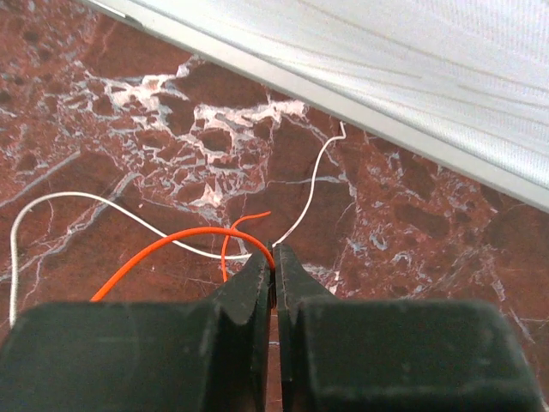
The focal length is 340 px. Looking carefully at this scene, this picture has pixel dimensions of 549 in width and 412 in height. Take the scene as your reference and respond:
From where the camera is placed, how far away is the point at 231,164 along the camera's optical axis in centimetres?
25.1

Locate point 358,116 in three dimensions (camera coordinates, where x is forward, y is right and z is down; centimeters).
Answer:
(28.9, 7.0, -7.9)

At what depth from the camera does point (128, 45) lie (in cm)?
25.8

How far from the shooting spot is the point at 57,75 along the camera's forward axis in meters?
0.239

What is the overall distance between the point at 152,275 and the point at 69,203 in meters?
0.072

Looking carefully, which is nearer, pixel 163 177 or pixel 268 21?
pixel 163 177

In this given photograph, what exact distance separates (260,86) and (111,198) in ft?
0.472

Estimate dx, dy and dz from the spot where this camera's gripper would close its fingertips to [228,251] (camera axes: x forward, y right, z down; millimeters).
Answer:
(84, -27, 11)

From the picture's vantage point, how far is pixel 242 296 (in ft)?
0.275

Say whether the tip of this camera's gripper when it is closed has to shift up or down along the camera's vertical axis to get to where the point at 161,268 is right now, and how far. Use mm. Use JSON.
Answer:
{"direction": "down", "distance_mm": 21}

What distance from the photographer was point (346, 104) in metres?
0.289

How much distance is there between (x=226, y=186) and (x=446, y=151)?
0.201 metres

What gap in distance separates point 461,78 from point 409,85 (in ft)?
0.124

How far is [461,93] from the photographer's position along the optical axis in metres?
0.264

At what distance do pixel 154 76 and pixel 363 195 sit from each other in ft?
0.611

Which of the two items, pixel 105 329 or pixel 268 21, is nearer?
pixel 105 329

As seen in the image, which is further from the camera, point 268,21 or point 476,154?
point 476,154

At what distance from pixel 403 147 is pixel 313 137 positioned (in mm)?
83

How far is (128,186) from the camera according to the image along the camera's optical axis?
0.229m

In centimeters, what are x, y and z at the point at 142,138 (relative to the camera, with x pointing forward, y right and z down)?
(24.1, -9.6, -5.0)

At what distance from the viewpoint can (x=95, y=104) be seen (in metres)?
0.240

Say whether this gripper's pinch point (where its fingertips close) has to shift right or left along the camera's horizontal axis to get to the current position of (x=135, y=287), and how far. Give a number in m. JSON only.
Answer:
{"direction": "left", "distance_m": 0.084}

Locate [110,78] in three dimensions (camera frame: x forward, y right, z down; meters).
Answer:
(0.247, -0.123, -0.096)

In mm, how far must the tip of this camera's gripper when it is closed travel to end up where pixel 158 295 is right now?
103

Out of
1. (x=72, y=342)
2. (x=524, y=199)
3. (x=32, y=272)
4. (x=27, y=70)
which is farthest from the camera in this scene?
(x=524, y=199)

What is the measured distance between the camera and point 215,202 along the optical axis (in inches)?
9.45

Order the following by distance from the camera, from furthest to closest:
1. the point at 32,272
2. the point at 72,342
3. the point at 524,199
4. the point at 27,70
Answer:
1. the point at 524,199
2. the point at 27,70
3. the point at 32,272
4. the point at 72,342
